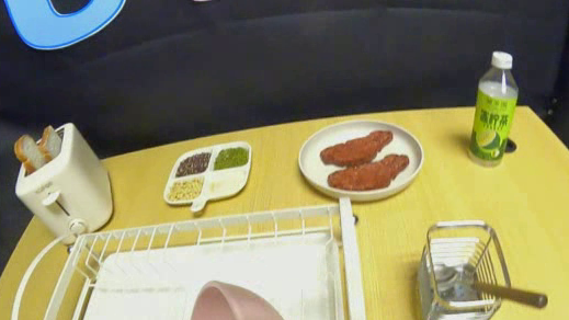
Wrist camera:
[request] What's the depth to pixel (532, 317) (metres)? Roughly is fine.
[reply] 0.29 metres.
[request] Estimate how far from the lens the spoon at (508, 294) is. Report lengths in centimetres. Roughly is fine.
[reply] 23 centimetres.
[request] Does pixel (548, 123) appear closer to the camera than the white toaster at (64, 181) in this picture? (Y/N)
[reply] N.
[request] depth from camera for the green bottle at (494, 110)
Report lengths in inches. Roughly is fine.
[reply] 18 inches.
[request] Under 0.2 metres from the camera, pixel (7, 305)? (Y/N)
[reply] N.
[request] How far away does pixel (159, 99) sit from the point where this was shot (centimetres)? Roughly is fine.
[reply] 77 centimetres.
